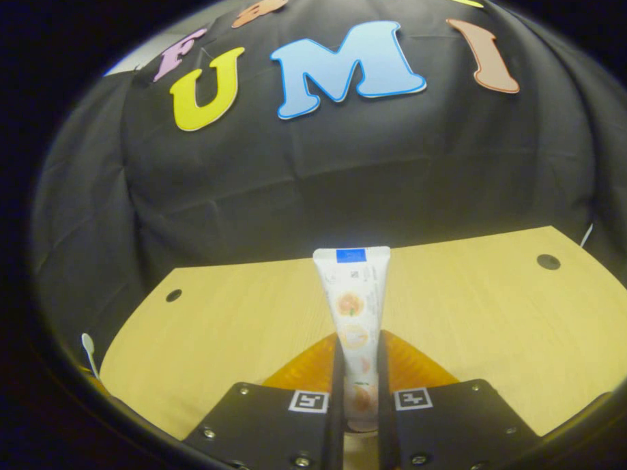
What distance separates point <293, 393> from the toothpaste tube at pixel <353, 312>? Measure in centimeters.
5.8 cm
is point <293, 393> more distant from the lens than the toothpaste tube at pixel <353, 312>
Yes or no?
no
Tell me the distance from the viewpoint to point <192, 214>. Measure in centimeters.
63.0 cm
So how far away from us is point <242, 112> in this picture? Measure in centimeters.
46.0 cm
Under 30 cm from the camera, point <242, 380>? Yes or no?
yes
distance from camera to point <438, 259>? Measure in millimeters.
347 mm
